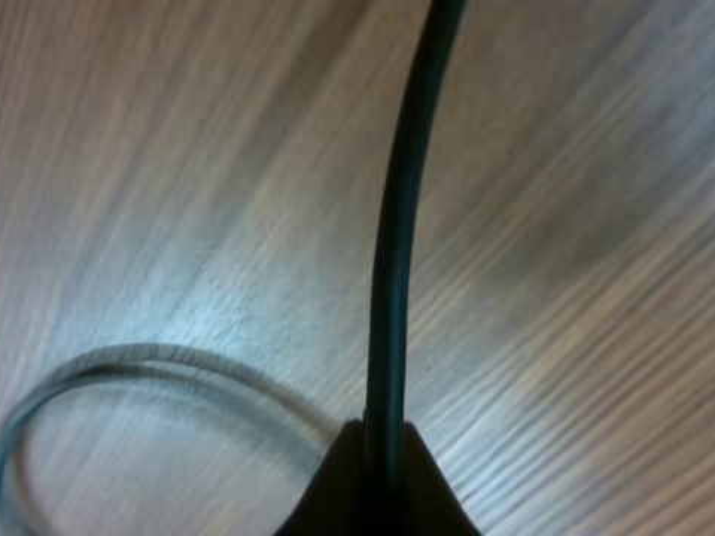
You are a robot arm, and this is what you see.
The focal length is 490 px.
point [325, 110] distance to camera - 0.11 metres
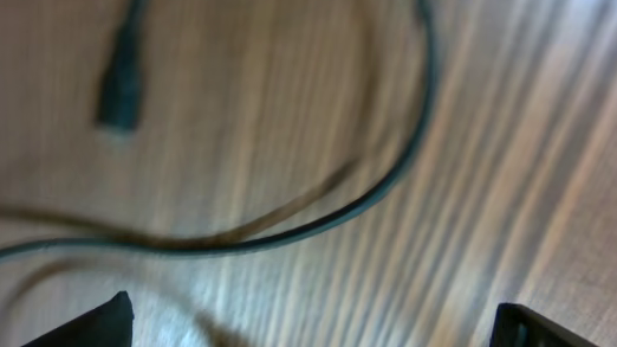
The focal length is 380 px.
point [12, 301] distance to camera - 0.19 metres
